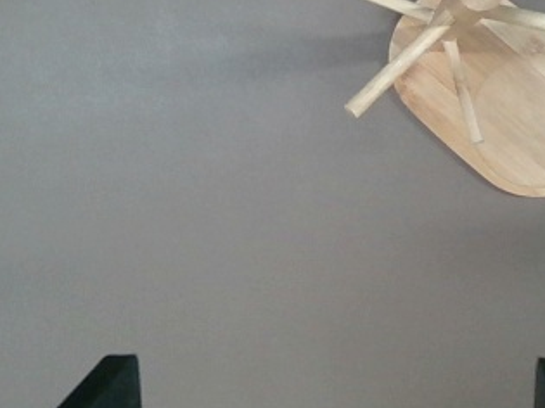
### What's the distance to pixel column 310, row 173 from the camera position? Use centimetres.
approximately 61.3 cm

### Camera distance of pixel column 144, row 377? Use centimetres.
approximately 66.8 cm

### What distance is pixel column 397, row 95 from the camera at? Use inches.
approximately 23.2 in

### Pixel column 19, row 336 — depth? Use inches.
approximately 26.8 in

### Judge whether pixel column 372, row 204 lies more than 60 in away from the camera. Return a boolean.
false

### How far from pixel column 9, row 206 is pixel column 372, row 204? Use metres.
approximately 0.335 m

